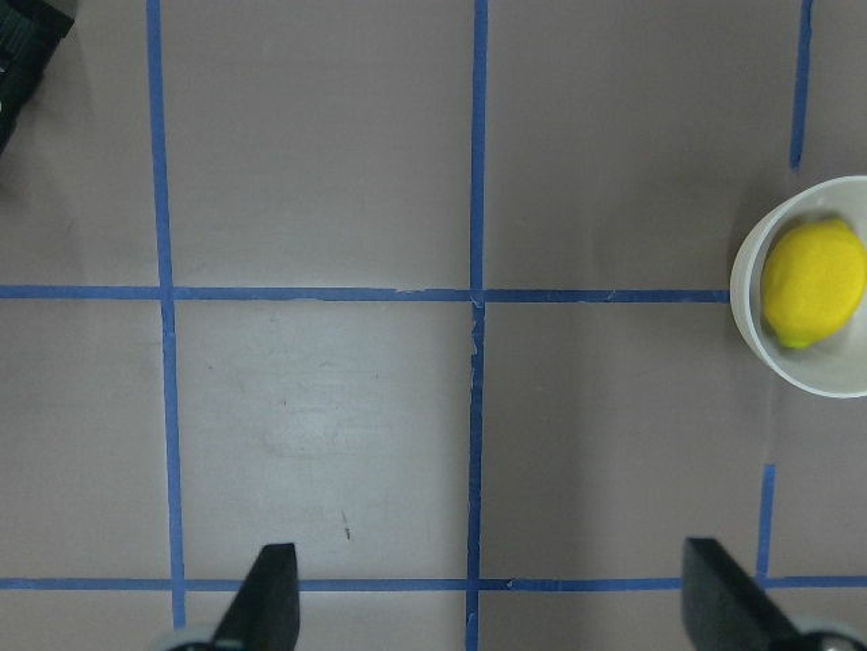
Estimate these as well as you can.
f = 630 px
sideways alignment to the bowl at pixel [829, 369]: Right 27.9 cm.
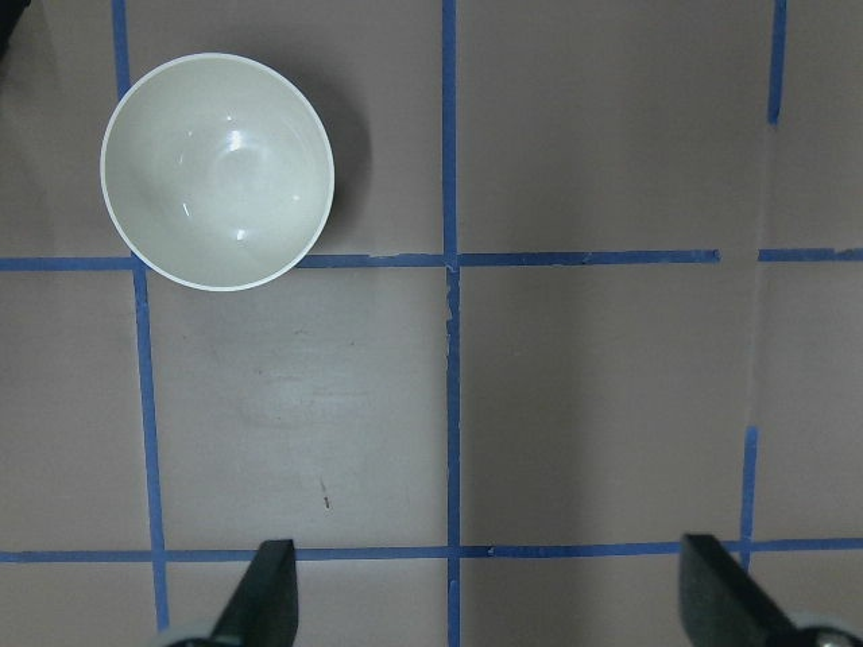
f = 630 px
sideways alignment to the bowl at pixel [217, 171]: Left 17.8 cm.
